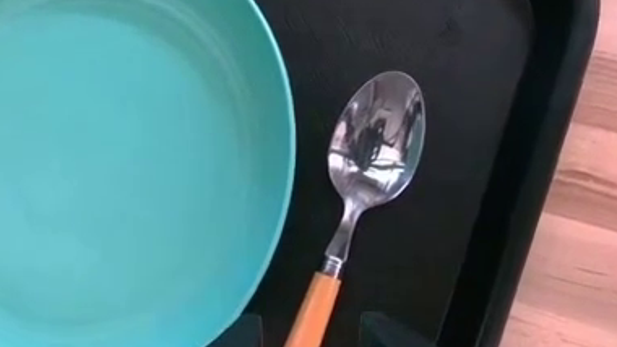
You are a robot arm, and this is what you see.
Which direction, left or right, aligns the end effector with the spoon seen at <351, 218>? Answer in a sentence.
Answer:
The side of the gripper that the spoon seen at <351, 218> is on is the right.
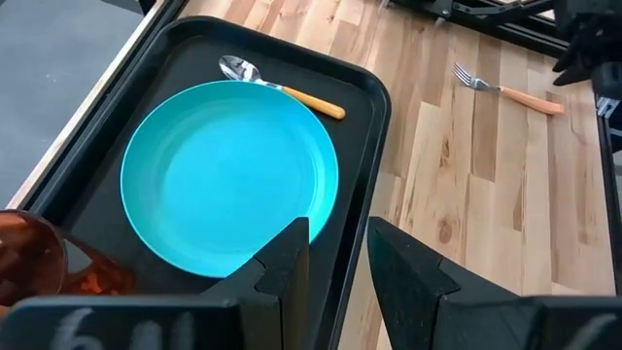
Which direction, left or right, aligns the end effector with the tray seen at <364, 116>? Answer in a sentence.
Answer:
The side of the gripper that the tray seen at <364, 116> is on is the right.
